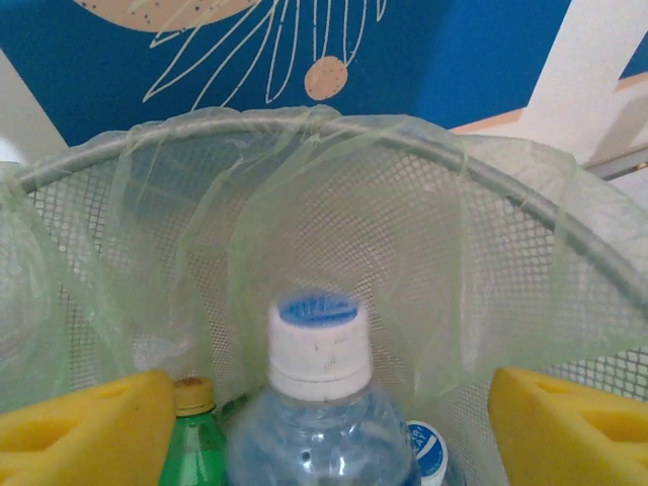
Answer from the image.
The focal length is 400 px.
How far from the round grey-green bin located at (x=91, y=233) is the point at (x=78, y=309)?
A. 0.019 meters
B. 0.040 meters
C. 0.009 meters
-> B
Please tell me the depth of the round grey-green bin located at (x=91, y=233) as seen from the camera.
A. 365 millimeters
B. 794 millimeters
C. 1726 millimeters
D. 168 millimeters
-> D
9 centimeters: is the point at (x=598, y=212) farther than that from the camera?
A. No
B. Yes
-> B
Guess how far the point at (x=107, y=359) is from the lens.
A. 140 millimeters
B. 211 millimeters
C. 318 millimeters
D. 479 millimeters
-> B
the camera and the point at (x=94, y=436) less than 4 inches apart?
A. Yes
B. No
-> A
